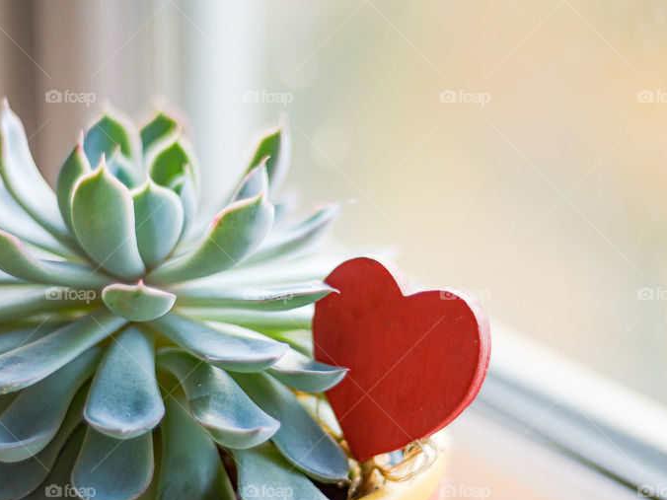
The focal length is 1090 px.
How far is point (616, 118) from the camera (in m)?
0.290
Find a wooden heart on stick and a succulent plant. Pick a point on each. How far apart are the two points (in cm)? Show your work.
Wooden heart on stick: pixel (398, 356), depth ≈ 21.8 cm
Succulent plant: pixel (118, 348), depth ≈ 21.8 cm
Difference in the image plane ≈ 5.6 cm
Depth difference = 21.8 - 21.8 = 0.0 cm
Distance = √(difference in the image plane² + depth difference²) = √(5.6² + 0.0²) = 5.6 cm
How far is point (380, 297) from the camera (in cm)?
22.2
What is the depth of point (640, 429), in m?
0.290
